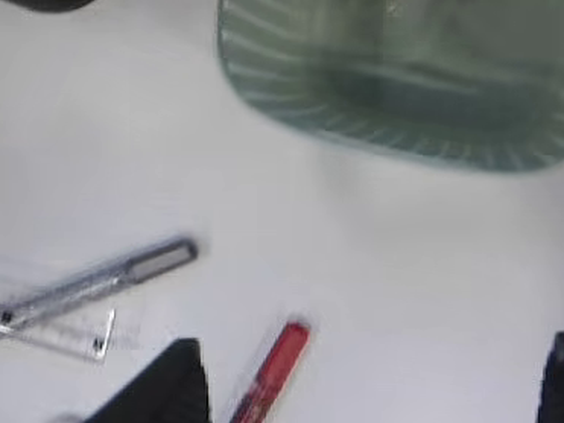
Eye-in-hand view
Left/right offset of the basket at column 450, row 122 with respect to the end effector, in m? Right by 0.043 meters
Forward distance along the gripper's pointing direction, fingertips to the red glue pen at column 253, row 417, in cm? Roughly 18.7 centimeters
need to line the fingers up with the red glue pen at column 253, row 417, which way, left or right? Left
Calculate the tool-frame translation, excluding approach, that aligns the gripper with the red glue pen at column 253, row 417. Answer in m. Left by 0.054 meters; down by 0.172 meters
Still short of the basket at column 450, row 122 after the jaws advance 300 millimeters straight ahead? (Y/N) N
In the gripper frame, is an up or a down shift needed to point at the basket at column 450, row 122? Down
